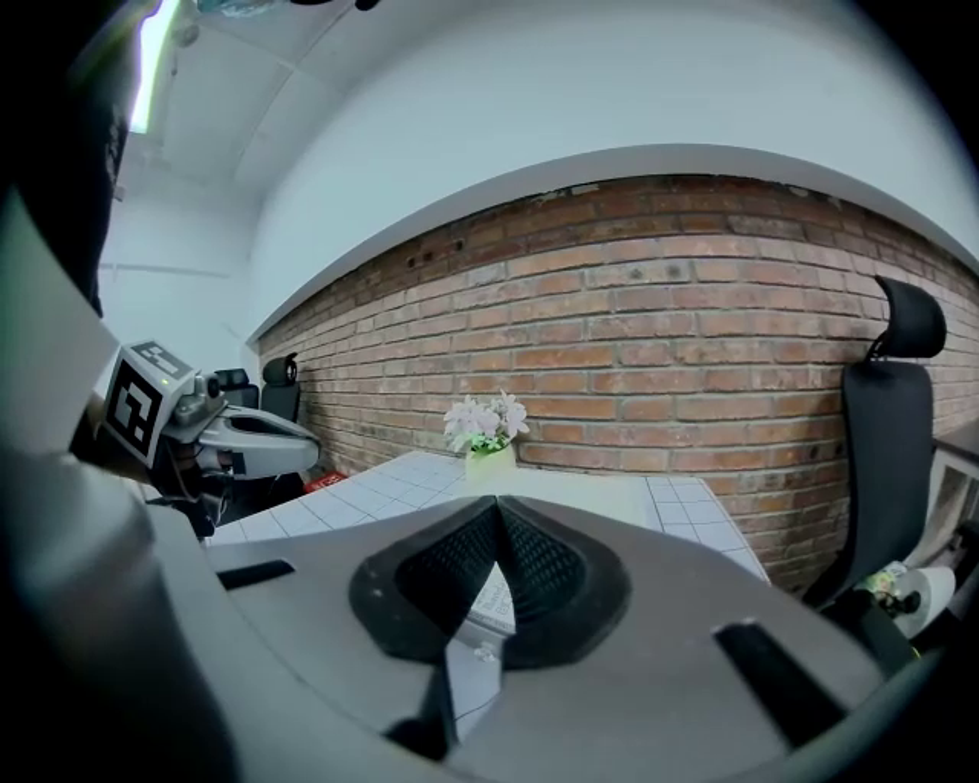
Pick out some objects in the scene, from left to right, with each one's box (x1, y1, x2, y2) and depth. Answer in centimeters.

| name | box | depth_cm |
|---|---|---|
| black office chair | [260, 353, 300, 422] | 100.2 |
| white flower bouquet | [444, 390, 529, 454] | 48.8 |
| light green flower pot | [465, 445, 516, 483] | 49.4 |

